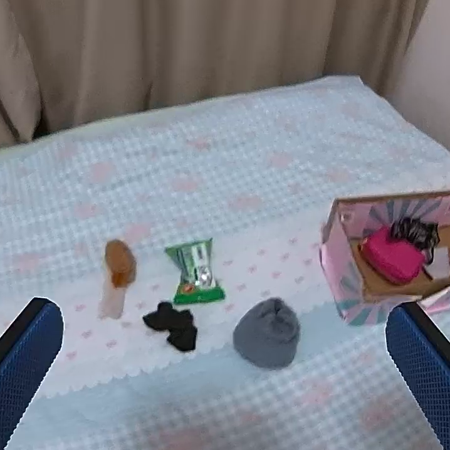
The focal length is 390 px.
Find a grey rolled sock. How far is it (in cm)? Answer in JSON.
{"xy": [266, 333], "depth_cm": 47.8}
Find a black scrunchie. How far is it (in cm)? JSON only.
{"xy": [415, 231], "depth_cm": 61.3}
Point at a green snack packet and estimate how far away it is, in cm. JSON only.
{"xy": [195, 273], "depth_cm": 57.1}
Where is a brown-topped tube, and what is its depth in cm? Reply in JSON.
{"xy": [118, 276], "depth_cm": 56.6}
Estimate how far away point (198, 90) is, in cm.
96.8
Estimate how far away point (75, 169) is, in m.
0.73
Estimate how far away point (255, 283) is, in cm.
60.9
